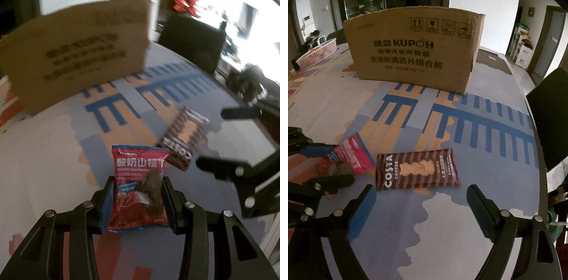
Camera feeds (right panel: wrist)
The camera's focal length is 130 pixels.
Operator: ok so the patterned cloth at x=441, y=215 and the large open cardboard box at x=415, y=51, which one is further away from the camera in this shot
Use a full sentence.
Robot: Comparing the patterned cloth at x=441, y=215 with the large open cardboard box at x=415, y=51, the object at greater depth is the large open cardboard box.
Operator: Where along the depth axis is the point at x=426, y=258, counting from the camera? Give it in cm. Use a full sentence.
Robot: The z-distance from the camera to the point at x=426, y=258 is 9.6 centimetres.
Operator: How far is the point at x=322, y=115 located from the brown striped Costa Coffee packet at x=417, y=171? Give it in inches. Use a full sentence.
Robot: As the crow flies, the point at x=322, y=115 to the brown striped Costa Coffee packet at x=417, y=171 is 8.6 inches.
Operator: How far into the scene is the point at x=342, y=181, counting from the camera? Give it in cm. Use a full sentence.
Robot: The range from the camera to the point at x=342, y=181 is 11.3 centimetres.
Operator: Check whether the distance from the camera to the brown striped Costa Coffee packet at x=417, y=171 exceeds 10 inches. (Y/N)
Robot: N
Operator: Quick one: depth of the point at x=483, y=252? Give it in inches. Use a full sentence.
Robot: The z-distance from the camera to the point at x=483, y=252 is 3.8 inches.
